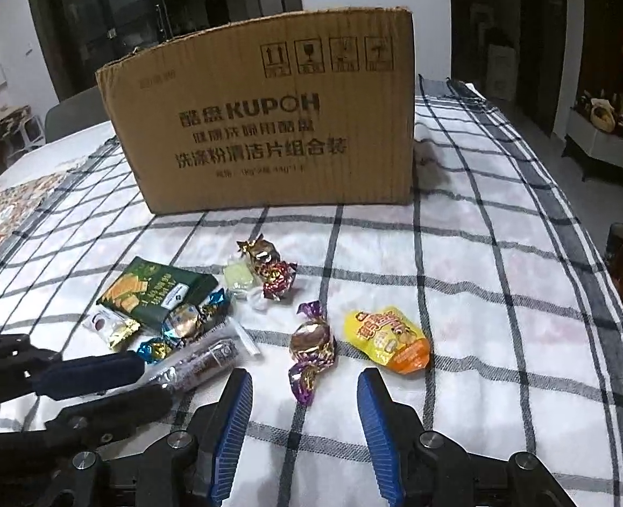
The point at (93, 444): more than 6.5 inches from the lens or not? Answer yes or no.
No.
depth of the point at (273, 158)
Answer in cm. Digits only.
24.0
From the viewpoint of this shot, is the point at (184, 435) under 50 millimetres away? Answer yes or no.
No.
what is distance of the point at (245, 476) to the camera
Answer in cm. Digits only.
12.4
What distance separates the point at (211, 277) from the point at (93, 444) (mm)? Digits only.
138
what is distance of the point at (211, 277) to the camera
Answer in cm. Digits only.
21.5
